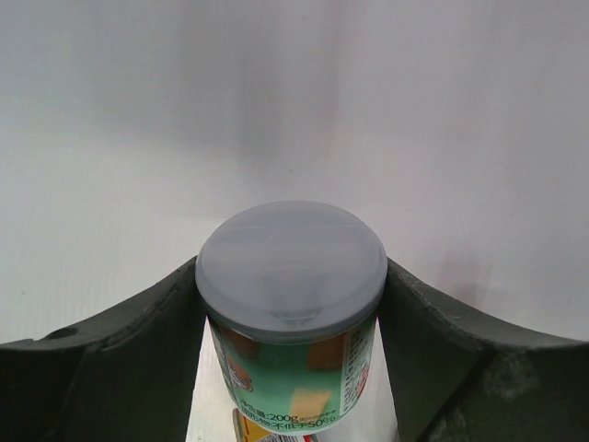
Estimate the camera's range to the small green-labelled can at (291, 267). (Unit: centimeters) Close to 12.0 centimeters.
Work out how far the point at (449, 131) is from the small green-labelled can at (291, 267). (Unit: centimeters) Close to 20.8 centimeters.
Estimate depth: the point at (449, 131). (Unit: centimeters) 27.0 centimeters from the camera.
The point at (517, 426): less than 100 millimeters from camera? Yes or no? yes
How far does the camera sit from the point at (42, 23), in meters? It's about 0.201 meters away.
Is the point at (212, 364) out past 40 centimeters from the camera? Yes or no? no
